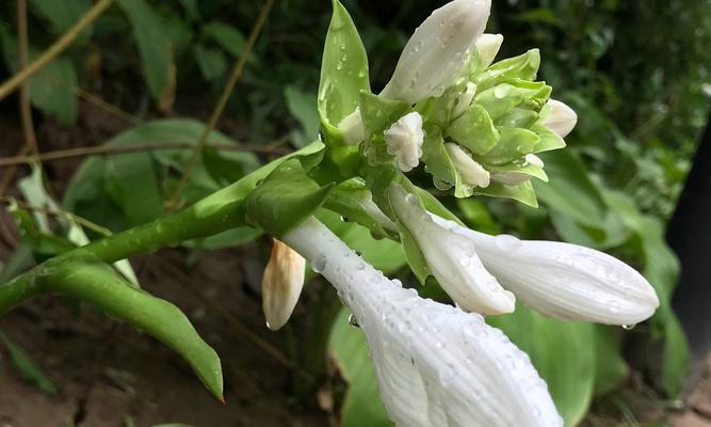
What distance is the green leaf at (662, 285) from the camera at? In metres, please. 0.652 m
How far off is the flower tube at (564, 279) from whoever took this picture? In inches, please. 13.3 in
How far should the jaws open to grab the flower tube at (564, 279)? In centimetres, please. 2.0 cm
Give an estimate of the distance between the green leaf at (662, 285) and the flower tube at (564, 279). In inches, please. 13.0 in
